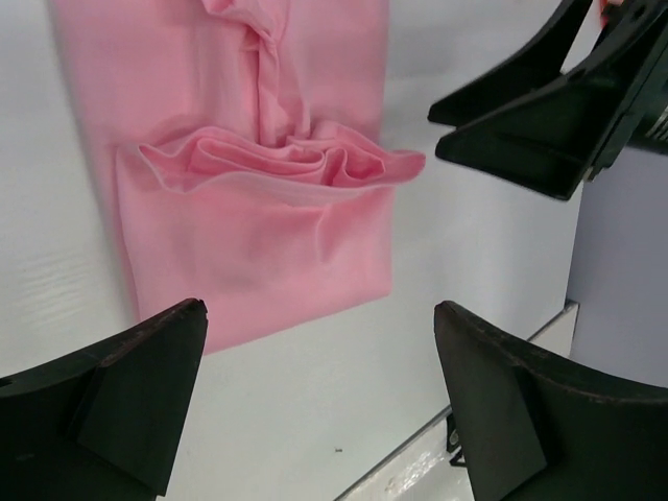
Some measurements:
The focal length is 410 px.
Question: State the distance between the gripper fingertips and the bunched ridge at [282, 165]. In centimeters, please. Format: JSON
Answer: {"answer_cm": 13.8}

